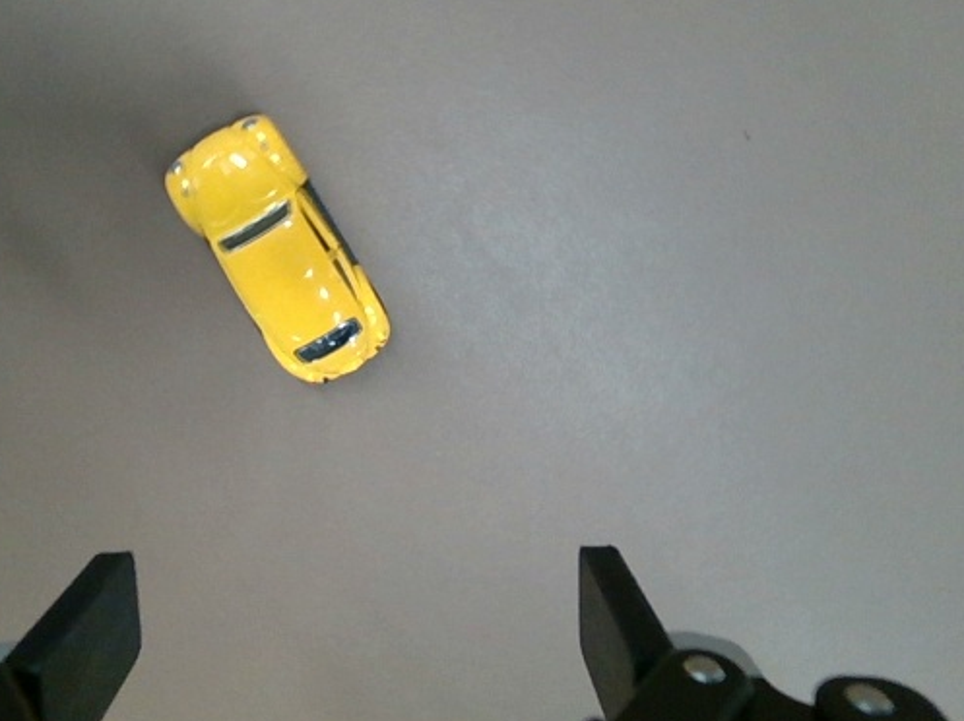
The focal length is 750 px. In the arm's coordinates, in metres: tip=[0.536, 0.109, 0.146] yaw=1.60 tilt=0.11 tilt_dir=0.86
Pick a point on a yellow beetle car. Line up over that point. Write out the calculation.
Yellow beetle car: pixel (239, 187)
Where the gripper would land: (351, 368)
Gap right in the image ≈ -0.037 m
Gap up in the image ≈ 0.075 m
Image right, in the arm's axes = (cos(yaw), sin(yaw)) = (cos(1.60), sin(1.60)) = (-0.029, 1.000)
Image up, in the arm's axes = (-sin(yaw), cos(yaw)) = (-1.000, -0.029)
Move = gap right × image right + gap up × image up = -0.037 × (-0.029, 1.000) + 0.075 × (-1.000, -0.029) = (-0.074, -0.039) m
Target = tip + move = (0.536, 0.109) + (-0.074, -0.039) = (0.462, 0.070) m
Distance to move = √((-0.074)² + (-0.039)²) = 0.084 m
Lined up before moving (within 0.02 m)? 0.084 ≥ 0.02, so no
